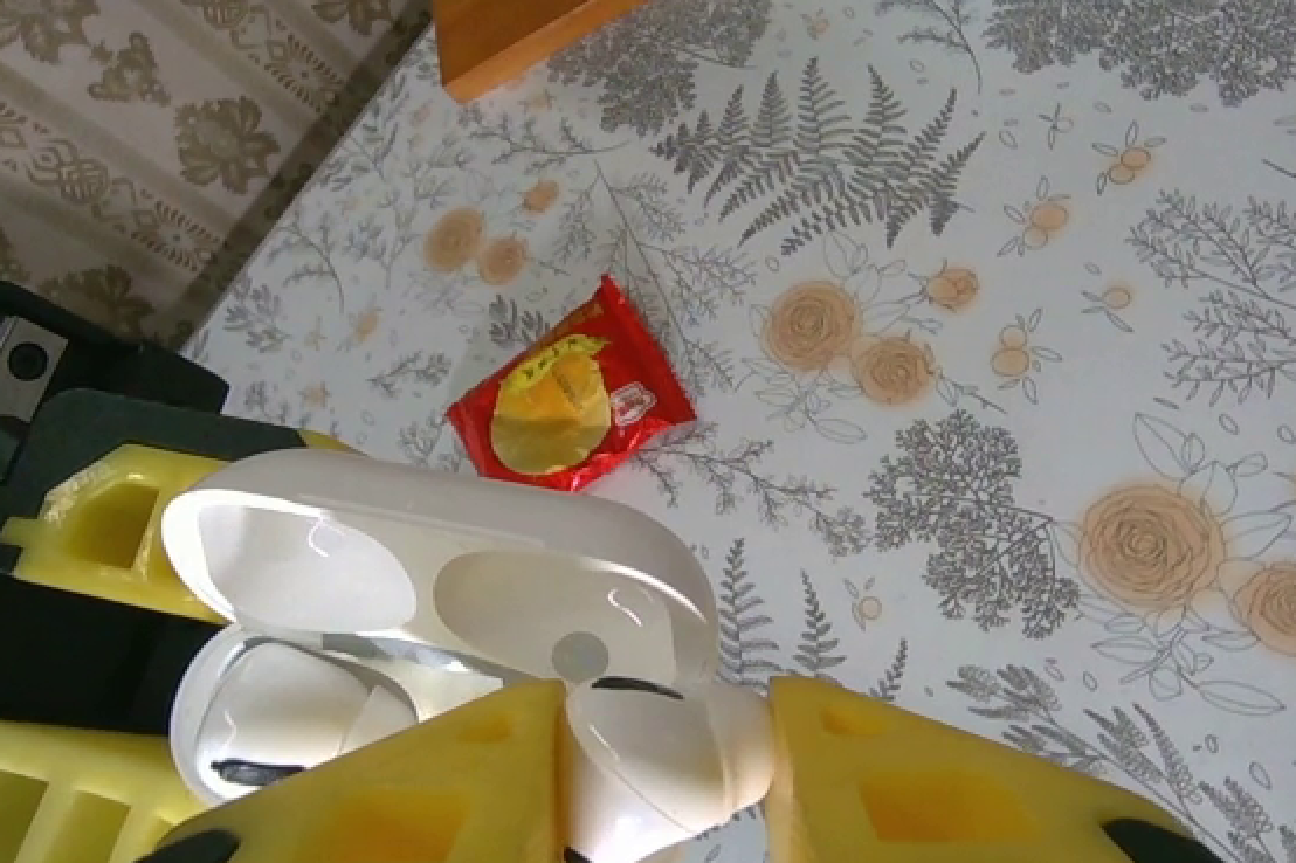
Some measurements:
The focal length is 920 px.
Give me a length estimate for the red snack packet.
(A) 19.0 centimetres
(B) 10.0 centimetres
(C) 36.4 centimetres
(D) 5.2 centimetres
B

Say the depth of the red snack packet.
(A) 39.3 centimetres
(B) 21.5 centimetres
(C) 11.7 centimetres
A

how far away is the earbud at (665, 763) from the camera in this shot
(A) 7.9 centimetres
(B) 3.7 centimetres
A

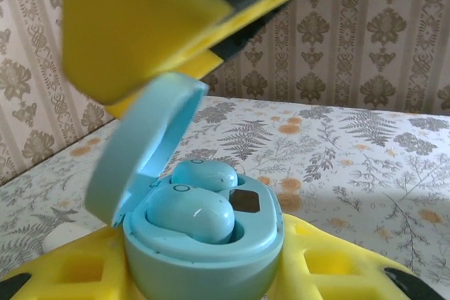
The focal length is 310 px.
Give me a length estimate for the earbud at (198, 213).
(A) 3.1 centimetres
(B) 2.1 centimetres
B

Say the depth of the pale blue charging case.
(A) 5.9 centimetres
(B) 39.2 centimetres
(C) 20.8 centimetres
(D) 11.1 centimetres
A

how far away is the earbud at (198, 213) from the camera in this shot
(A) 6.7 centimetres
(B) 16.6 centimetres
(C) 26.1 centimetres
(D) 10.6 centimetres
A

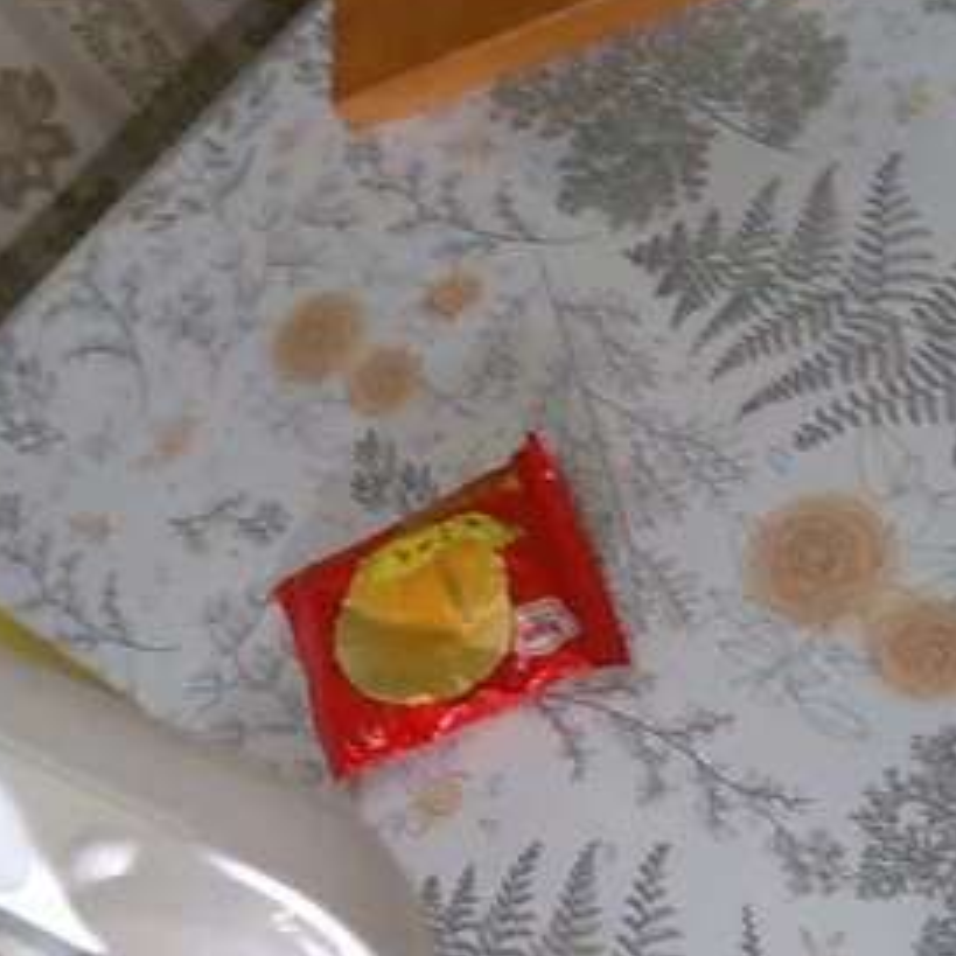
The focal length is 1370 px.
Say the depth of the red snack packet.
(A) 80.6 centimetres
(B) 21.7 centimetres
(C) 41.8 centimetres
C

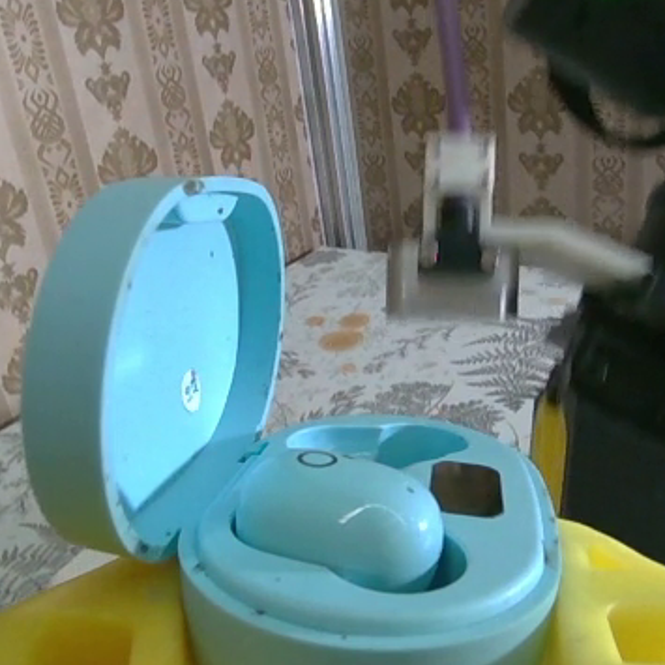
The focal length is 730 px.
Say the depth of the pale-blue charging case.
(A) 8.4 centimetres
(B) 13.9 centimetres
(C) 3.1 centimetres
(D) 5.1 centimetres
A

